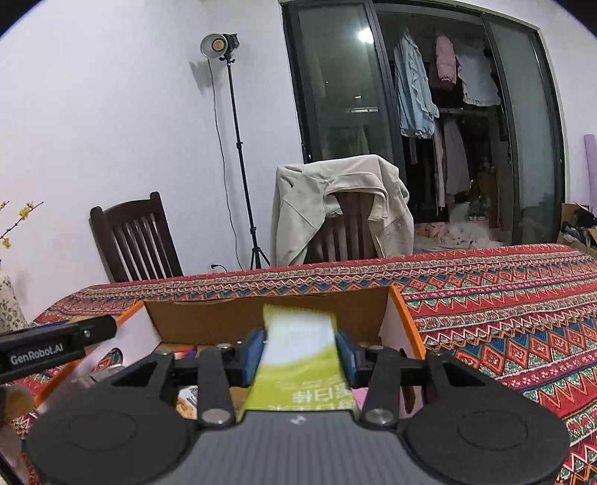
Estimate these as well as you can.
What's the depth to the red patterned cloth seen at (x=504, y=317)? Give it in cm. 29.3 centimeters or so.
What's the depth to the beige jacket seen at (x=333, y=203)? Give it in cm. 105.8 centimeters or so.
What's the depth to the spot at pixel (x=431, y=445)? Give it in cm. 4.3 centimeters or so.
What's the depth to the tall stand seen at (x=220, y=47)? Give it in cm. 125.3 centimeters or so.
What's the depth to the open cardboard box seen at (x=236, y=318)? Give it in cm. 32.5 centimeters or so.
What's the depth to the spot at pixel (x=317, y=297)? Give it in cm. 30.1 centimeters or so.
